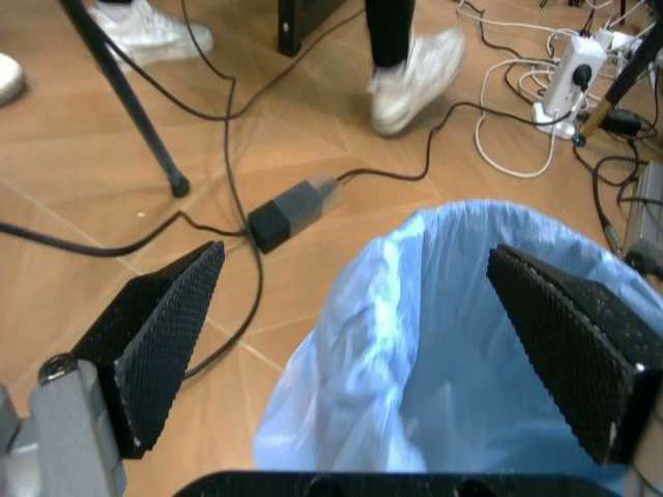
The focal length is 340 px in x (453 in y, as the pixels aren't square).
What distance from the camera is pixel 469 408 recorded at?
365mm

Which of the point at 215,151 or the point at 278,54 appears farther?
the point at 278,54

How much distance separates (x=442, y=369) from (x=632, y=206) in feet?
2.093

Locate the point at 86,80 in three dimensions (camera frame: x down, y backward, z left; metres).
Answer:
(-0.284, -0.744, 0.544)

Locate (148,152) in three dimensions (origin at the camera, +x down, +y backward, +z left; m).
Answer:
(-0.139, -0.643, 0.349)

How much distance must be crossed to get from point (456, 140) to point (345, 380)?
69.9 cm

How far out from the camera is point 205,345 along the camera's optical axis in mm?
451

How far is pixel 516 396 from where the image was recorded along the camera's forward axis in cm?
33.1

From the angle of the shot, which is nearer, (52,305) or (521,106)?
(52,305)

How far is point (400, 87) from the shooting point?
2.300 ft

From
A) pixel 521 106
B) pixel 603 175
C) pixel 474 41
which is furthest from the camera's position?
pixel 474 41

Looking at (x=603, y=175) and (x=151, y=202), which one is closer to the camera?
(x=151, y=202)

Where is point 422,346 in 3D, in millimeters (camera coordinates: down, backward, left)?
(76, -350, -97)

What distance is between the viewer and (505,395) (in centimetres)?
34.0

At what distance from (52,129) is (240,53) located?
444mm

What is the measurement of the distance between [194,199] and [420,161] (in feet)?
1.509

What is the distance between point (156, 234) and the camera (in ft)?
1.773

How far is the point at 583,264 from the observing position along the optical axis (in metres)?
0.260

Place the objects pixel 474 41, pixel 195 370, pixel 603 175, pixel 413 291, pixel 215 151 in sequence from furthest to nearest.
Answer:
pixel 474 41
pixel 603 175
pixel 215 151
pixel 195 370
pixel 413 291

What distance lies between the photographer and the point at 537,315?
9.3cm

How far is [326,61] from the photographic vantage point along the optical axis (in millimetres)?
916

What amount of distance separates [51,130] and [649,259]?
3.709 ft

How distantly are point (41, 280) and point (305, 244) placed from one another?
0.382m
